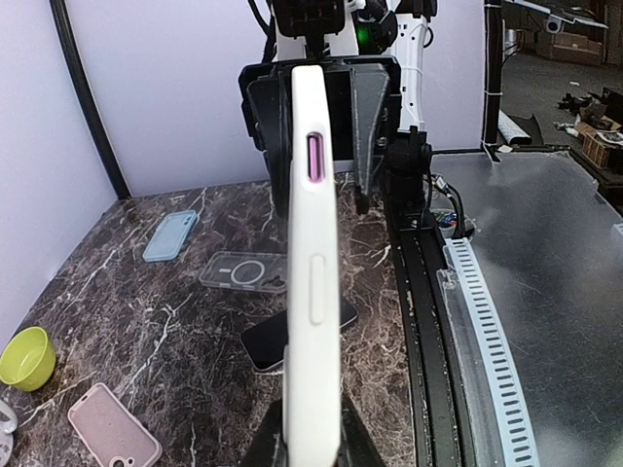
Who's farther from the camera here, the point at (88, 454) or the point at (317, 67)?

the point at (88, 454)

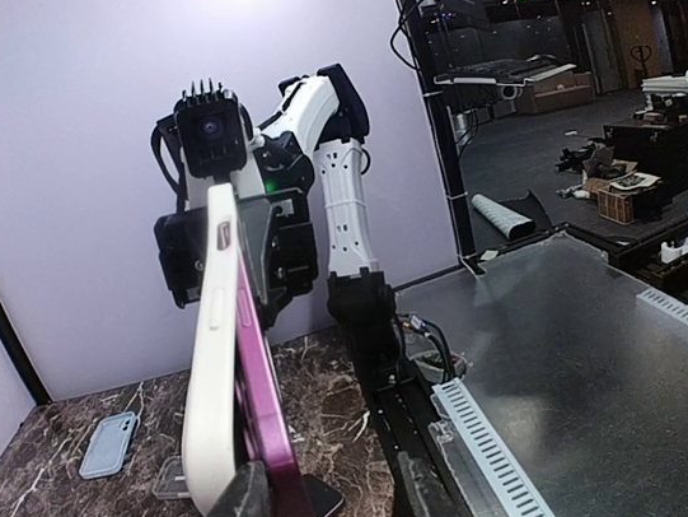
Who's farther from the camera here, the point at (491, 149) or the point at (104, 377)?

the point at (491, 149)

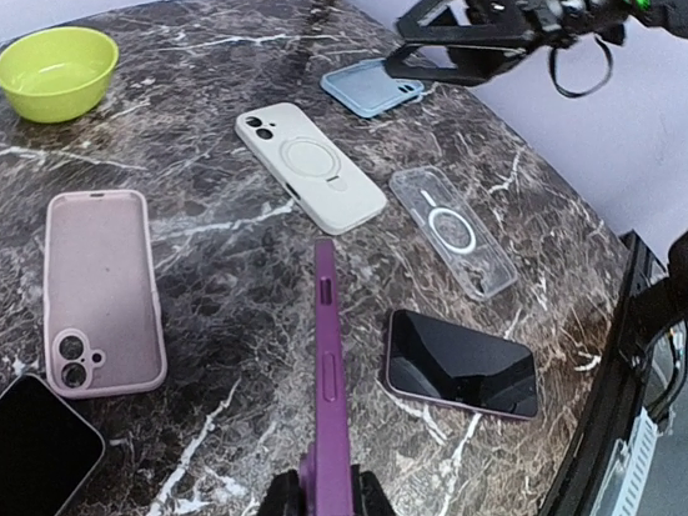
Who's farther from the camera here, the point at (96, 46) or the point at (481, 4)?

the point at (96, 46)

